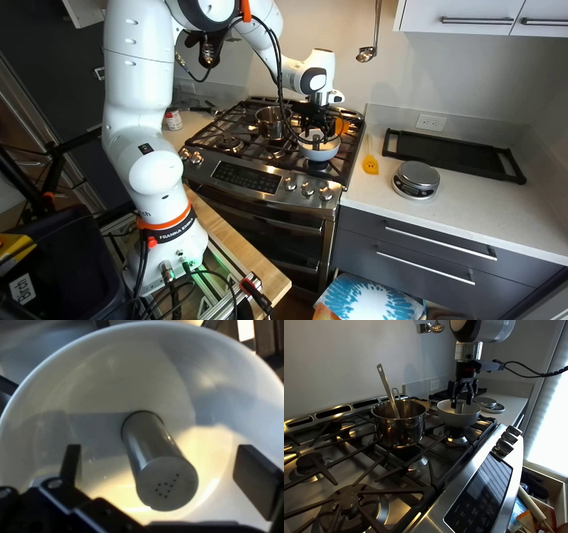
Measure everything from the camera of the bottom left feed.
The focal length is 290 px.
the surface at (7, 320) depth from viewpoint	24.2 centimetres
distance from camera to the salt shaker near (153, 450)	16.0 centimetres
farther object (the surface at (110, 460) | the surface at (64, 376))	the surface at (110, 460)
the white bowl near (103, 366) z-depth	19.9 centimetres
